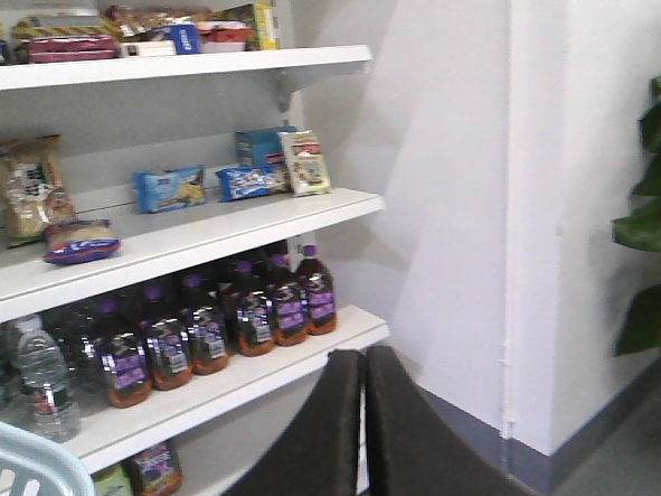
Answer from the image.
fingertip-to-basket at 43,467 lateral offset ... left 7.4 inches
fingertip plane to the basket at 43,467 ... 6.5 inches
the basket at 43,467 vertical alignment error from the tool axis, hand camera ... down 6.6 inches
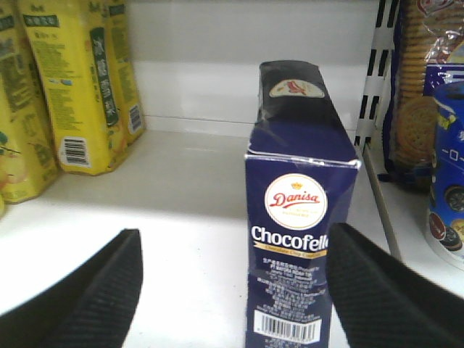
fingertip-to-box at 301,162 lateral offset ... right 1.0 inches
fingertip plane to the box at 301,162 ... 0.8 inches
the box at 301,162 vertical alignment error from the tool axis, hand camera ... up 1.0 inches
